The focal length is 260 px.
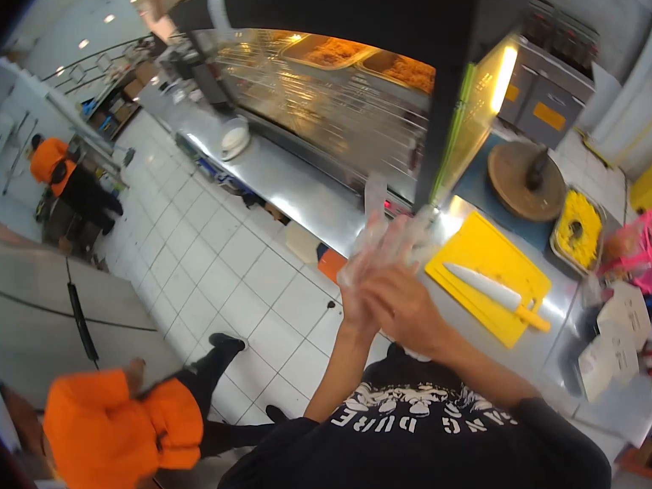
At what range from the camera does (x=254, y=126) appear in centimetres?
93.7

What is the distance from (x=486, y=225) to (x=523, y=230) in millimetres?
137

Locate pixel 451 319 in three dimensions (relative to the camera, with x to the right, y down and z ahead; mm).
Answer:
(319, 196, 596)

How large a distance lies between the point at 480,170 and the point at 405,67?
48.1cm

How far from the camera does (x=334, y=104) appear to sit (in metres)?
0.730

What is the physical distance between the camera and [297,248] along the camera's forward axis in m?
1.614

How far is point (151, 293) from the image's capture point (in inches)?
74.72

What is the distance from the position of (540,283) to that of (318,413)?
684mm

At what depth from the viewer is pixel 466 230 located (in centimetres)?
67.2

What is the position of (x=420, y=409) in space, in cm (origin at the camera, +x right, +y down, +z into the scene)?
(12.0, 22.0, 28.0)

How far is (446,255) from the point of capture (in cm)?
66.4

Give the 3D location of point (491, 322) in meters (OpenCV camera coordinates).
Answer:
(0.433, 0.209, 0.566)

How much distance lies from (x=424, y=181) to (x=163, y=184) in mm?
2549

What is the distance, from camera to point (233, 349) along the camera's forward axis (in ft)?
4.809

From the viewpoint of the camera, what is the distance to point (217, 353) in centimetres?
139.8

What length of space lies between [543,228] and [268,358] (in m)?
1.558

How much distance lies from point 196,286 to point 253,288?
504mm

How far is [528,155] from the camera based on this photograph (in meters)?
0.608
